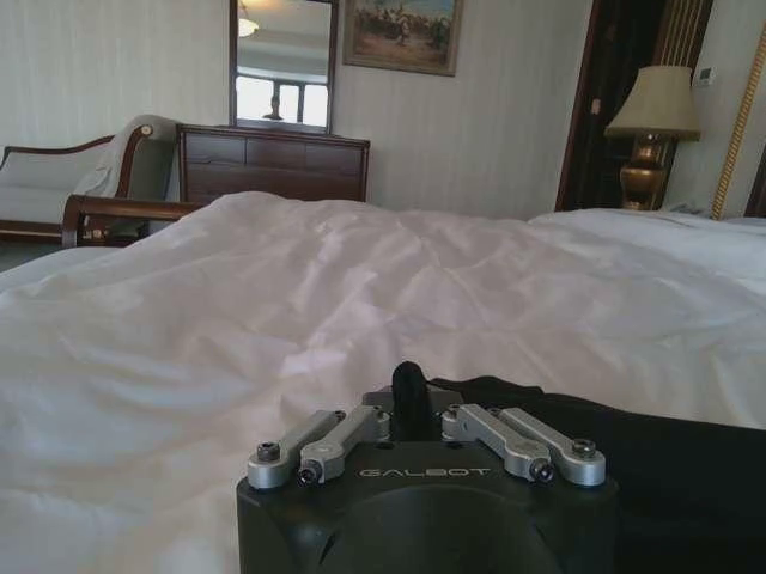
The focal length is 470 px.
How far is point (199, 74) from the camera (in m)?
3.141
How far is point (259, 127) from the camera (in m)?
3.266
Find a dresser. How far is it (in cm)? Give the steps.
Position in the image: (224, 160)
Edges: (180, 163), (367, 173)
Span in pixels = sqrt((367 - 180)^2 + (173 - 163)^2) = 187 px
True span ≈ 113.3 cm
Distance = focal length * true span / span in pixels = 470 * 113.3 / 187 = 284.8 cm
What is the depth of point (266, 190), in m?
2.950
